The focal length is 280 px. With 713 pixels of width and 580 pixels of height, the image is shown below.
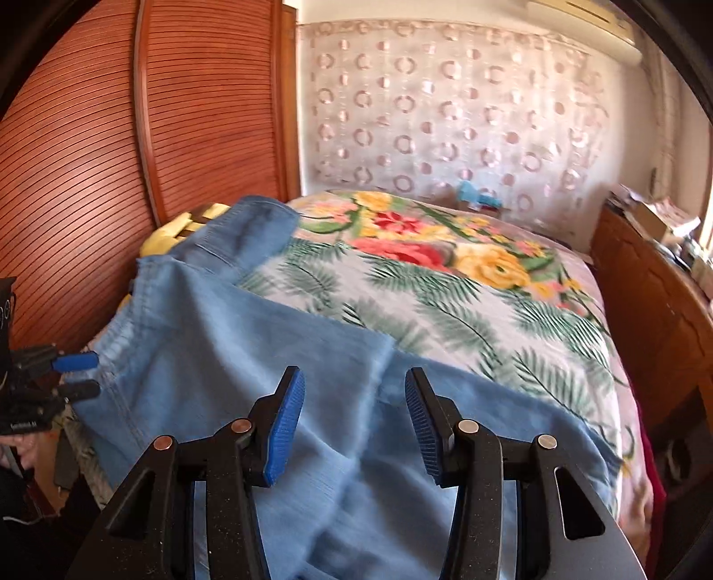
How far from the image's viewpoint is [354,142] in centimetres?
190.3

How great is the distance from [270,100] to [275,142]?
21.4 centimetres

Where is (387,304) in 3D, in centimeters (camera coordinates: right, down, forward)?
(3.8, 0.0, 32.7)

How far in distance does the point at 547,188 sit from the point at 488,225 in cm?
83.6

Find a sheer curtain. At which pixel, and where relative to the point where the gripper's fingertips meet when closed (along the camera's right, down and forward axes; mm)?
(446,116), offset (636, -1341, 1394)

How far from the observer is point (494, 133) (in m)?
1.461

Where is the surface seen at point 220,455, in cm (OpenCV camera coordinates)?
(-3.7, 4.2, 6.2)

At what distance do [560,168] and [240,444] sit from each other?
2.179 meters

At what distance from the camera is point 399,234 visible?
3.789 ft

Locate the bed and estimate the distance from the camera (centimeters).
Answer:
[468, 286], 35.1 centimeters

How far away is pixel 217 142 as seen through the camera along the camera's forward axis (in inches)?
31.81

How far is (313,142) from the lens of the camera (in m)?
2.014

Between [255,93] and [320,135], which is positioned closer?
[255,93]

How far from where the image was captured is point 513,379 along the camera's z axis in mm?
237

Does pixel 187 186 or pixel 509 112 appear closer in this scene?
pixel 187 186

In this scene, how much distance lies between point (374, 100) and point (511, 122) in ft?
3.266

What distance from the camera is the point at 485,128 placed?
1.471m

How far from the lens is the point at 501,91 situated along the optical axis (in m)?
1.234
